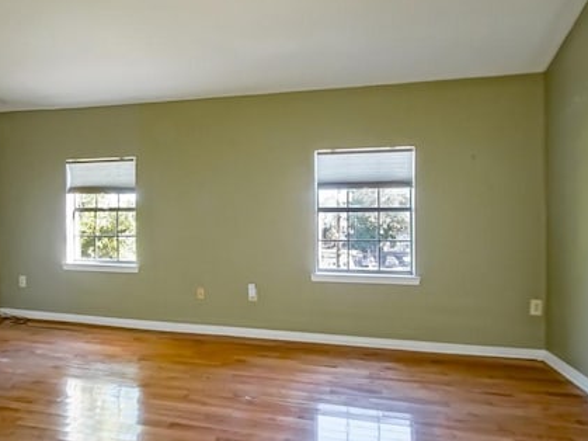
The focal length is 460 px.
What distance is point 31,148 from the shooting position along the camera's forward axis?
470 cm

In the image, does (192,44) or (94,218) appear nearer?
(192,44)

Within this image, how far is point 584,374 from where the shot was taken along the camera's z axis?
135 inches

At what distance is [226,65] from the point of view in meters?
3.81

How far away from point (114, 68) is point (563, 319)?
163 inches

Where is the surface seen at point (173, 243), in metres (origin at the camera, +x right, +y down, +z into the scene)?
(-1.21, 0.23, 4.46)

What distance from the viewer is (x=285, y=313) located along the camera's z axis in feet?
14.1

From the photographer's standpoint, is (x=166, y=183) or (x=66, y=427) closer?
(x=66, y=427)

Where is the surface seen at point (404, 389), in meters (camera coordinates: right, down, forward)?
(0.73, 1.14, 3.28)

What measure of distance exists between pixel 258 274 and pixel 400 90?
2071mm

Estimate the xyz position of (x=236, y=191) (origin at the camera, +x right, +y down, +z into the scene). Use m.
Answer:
(-0.56, -0.28, 4.33)

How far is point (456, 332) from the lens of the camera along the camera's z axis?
13.5 feet

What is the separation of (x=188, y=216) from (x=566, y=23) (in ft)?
11.1

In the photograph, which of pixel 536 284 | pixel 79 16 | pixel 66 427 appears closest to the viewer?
pixel 66 427

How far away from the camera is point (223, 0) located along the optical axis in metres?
3.09

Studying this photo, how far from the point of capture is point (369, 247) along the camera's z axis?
167 inches

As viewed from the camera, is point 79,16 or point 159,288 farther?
point 159,288

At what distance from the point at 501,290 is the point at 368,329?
112 cm

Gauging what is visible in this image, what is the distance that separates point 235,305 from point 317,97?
6.86 ft

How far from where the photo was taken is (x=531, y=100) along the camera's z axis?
13.0 ft

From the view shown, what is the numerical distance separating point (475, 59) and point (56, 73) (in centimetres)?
360

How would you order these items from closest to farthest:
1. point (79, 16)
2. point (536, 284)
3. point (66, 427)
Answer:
point (66, 427)
point (79, 16)
point (536, 284)

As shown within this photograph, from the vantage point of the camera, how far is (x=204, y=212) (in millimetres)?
4398
